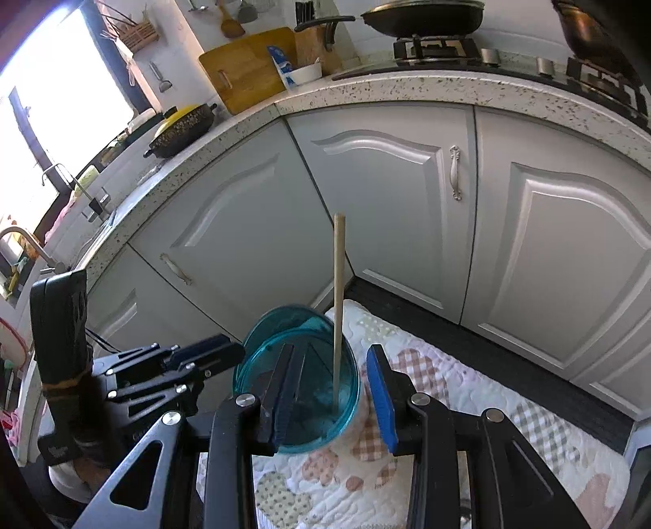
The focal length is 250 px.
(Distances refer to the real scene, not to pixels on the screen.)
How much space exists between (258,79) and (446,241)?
797mm

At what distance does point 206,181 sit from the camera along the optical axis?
45.8cm

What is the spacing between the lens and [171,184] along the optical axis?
1.274ft

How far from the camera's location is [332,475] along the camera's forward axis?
0.768ft

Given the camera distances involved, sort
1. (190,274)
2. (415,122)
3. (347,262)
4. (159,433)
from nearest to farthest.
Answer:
1. (159,433)
2. (415,122)
3. (190,274)
4. (347,262)

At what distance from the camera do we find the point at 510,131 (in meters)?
0.228

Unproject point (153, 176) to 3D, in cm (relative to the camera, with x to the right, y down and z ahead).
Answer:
(-49.7, -31.8, 53.0)

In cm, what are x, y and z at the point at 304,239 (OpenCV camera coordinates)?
(-7.3, -14.9, 74.9)

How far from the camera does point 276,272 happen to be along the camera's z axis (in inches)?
28.23

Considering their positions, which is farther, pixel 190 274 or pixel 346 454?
pixel 190 274

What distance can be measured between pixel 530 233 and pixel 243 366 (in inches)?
18.85

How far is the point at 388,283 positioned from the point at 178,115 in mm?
923

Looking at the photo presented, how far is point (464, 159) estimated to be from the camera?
12.80 inches

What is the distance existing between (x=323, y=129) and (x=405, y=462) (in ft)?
2.001

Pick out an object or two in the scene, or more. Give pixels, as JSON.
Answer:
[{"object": "chopstick", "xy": [338, 309]}, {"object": "cup", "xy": [296, 378]}]

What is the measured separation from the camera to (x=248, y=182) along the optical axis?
0.535 meters

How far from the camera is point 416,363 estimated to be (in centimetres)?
28.4

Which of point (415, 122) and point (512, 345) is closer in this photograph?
point (415, 122)
